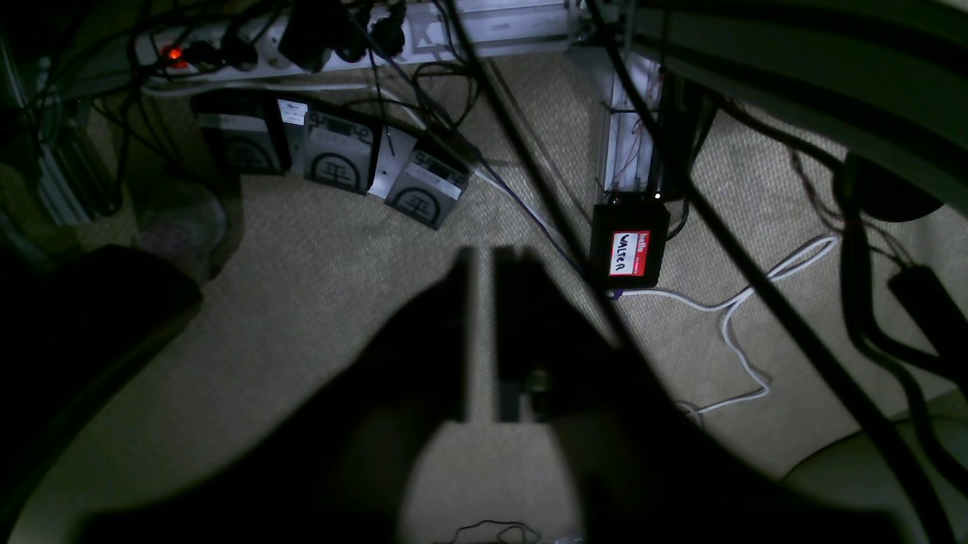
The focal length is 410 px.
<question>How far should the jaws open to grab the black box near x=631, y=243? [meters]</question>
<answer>About 0.102 meters, judging by the image.</answer>
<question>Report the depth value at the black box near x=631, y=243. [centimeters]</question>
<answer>58.5 centimeters.</answer>
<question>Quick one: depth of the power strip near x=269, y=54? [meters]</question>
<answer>0.420 meters.</answer>
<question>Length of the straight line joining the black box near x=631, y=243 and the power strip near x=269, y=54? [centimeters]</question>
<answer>Somewhere around 49.2 centimeters.</answer>
